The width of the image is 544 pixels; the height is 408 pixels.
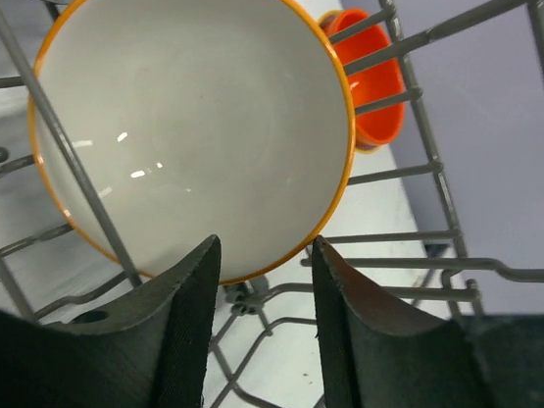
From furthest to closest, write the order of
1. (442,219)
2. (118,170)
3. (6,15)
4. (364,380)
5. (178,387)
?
(442,219)
(6,15)
(118,170)
(178,387)
(364,380)

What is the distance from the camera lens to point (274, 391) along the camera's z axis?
29.3 centimetres

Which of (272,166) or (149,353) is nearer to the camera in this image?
(149,353)

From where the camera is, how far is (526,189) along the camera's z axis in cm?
44.4

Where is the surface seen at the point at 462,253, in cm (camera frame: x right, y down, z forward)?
(8.4, 2.2, 16.5)

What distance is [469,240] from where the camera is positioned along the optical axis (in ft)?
1.703

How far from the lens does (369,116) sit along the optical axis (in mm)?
353

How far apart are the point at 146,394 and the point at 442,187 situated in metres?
0.129

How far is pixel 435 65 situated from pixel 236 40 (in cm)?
37.9

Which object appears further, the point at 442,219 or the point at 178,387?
the point at 442,219

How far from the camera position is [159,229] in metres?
0.158

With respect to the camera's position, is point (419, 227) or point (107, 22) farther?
point (419, 227)

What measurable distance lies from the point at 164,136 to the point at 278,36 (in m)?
0.062

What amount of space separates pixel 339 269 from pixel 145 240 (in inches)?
3.35

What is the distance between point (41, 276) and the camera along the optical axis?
19.3cm

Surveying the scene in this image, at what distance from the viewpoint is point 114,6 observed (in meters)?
0.123

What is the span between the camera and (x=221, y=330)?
252mm

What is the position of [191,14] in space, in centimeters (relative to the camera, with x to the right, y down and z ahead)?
(-2.8, -6.6, 13.2)

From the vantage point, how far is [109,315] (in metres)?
0.075

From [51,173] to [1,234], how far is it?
69mm

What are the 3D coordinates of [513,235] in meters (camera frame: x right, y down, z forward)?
(0.311, 0.041, 0.480)

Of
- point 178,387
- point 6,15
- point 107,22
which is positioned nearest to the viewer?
point 178,387

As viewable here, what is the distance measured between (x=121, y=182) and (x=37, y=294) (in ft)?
0.278
